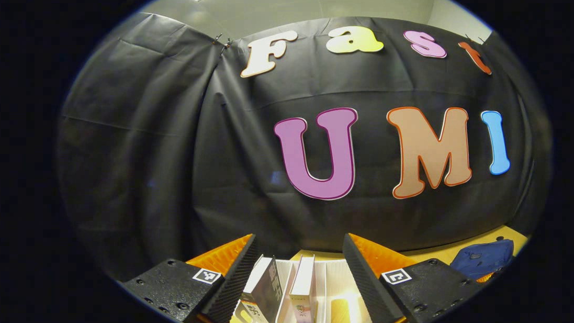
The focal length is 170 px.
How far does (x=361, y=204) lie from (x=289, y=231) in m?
0.34

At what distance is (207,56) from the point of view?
2.127 ft

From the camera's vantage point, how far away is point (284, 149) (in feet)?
1.90

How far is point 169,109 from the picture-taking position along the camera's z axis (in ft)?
1.66

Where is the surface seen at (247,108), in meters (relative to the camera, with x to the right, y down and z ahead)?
(-0.163, -0.242, 0.632)

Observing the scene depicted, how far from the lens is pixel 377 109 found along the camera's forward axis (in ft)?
1.39

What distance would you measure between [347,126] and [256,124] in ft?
1.17

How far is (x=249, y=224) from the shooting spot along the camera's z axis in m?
0.62

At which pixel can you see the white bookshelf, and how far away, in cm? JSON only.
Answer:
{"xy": [336, 283], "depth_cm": 28.8}

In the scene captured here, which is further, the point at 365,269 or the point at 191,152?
the point at 191,152

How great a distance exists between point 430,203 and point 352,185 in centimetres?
28.2

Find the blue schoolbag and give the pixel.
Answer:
(483, 262)

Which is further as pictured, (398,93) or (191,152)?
(191,152)

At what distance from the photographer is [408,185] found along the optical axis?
388 mm

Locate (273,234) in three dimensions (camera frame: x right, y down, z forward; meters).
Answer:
(-0.061, 0.348, 0.648)

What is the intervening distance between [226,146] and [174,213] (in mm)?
357

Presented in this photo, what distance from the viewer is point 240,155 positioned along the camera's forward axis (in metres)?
0.64

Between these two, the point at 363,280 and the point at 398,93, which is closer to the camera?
the point at 363,280

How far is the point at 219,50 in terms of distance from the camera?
0.71 m
